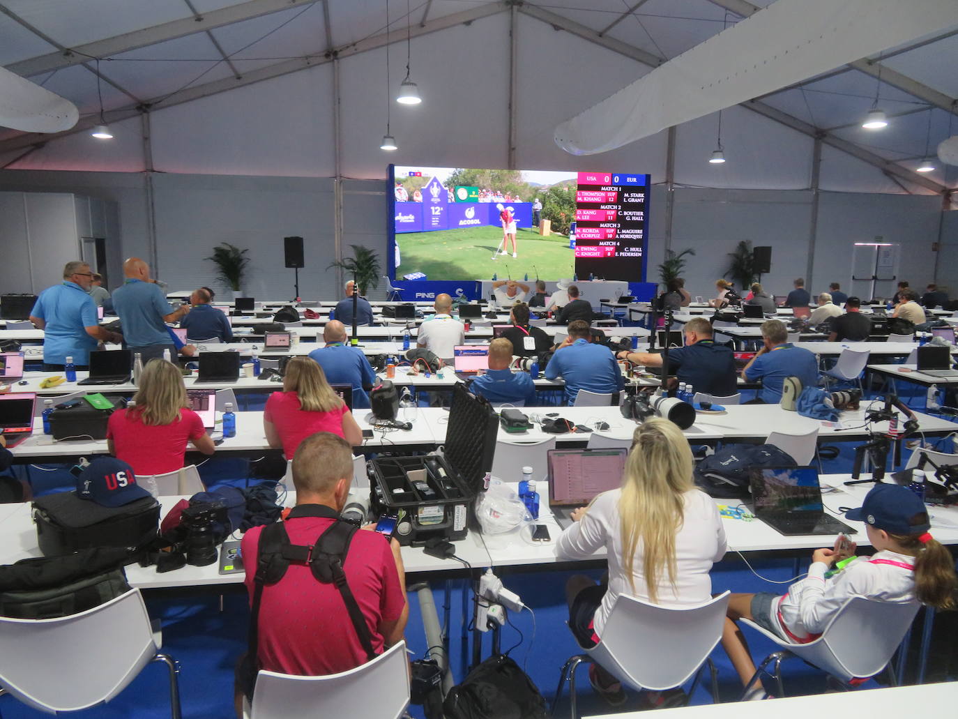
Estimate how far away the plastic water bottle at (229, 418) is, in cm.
419.9
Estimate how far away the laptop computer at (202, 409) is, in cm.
433.6
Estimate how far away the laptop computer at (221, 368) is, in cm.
559.4
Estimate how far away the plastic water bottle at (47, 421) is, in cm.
407.8
